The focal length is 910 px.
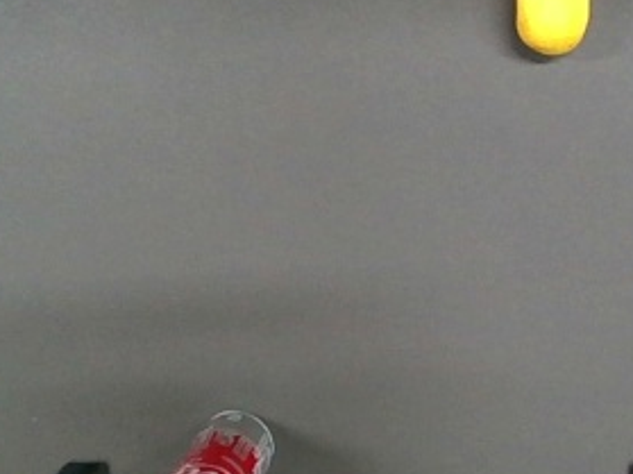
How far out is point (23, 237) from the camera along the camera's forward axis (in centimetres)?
61.9

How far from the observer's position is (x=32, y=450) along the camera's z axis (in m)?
0.658

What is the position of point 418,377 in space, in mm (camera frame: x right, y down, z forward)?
(68, 93, 601)

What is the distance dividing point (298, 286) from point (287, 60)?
0.485 feet

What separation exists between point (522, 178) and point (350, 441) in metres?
0.212

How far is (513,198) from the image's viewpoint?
0.567 metres

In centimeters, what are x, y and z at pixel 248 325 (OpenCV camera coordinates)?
(-4.4, 5.8, 61.1)

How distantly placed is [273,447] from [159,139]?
22.0 cm

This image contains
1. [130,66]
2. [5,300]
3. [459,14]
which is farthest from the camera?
[5,300]

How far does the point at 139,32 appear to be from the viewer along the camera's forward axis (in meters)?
0.579

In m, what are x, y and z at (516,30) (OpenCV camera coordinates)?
(0.123, -0.128, 0.542)

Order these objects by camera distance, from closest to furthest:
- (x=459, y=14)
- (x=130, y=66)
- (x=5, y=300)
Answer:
(x=459, y=14) → (x=130, y=66) → (x=5, y=300)

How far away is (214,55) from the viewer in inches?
22.62

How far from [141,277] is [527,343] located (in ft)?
0.845

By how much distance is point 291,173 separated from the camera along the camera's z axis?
584mm

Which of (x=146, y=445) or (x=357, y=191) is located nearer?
(x=357, y=191)

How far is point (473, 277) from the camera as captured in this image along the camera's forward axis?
1.908 feet

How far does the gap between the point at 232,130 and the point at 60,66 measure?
0.381 feet

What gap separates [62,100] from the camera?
23.43 inches

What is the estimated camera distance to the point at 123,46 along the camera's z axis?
0.582 metres

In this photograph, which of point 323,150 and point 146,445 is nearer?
point 323,150

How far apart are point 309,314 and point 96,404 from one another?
16.0 cm
